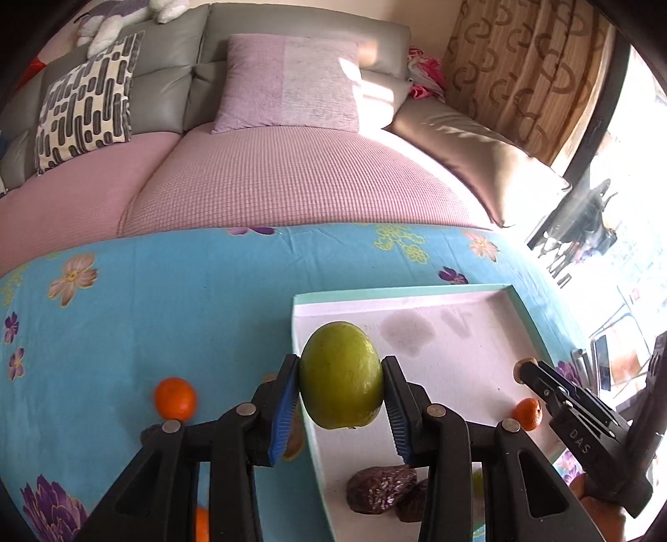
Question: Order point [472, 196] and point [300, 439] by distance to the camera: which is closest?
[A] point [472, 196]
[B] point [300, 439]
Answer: [B] point [300, 439]

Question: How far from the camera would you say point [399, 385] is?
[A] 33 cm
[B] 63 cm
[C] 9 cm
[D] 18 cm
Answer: [C] 9 cm

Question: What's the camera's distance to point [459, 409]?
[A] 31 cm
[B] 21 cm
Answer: [B] 21 cm

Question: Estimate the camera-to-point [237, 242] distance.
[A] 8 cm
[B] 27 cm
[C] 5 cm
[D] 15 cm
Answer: [B] 27 cm

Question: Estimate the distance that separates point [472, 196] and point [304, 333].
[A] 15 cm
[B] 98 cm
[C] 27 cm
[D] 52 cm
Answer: [D] 52 cm

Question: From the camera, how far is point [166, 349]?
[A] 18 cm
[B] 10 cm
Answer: [A] 18 cm

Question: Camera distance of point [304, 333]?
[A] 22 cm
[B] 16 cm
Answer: [A] 22 cm

